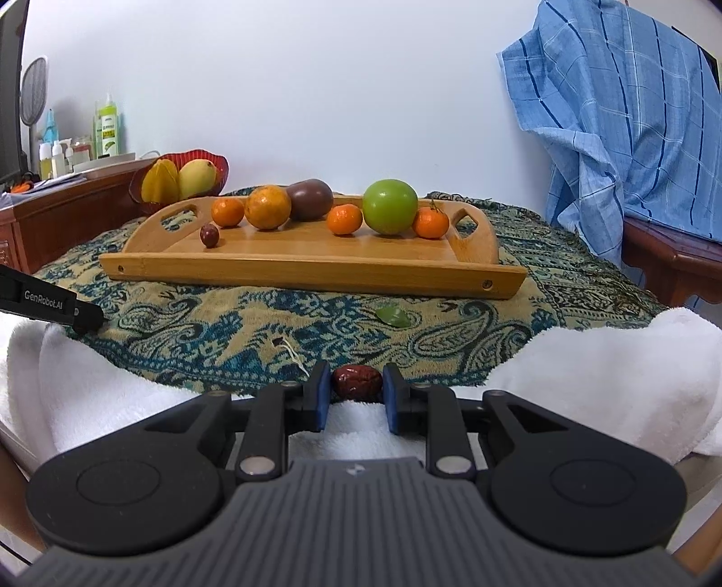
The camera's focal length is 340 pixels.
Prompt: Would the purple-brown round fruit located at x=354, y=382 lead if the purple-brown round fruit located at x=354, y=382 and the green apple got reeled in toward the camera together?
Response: Yes.

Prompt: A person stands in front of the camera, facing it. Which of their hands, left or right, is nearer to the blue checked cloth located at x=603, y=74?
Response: Left.

